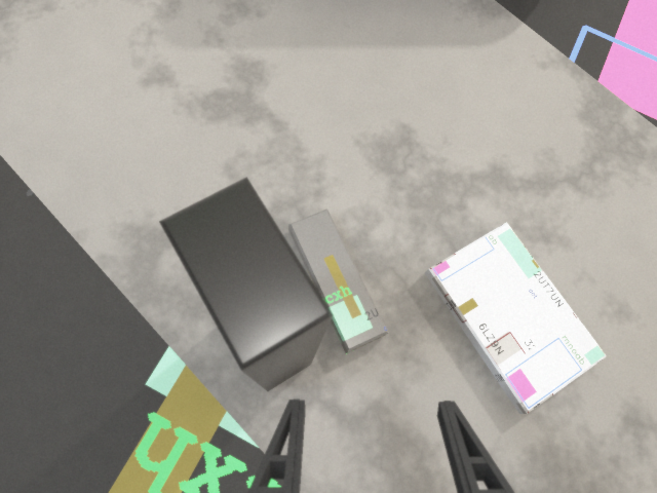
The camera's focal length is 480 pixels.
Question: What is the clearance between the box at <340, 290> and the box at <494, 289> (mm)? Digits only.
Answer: 24

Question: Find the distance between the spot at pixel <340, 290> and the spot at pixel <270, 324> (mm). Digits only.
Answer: 94

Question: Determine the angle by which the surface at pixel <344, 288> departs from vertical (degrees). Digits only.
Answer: 90

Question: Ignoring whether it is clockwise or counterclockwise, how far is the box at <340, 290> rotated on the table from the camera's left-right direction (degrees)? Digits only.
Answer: 65

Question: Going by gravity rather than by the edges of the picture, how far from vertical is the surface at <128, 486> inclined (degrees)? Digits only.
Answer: 90

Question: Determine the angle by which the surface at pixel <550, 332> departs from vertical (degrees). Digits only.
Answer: 90

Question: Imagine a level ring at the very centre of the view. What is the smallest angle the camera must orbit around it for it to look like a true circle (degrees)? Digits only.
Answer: 19

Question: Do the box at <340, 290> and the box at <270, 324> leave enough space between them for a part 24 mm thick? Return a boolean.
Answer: false

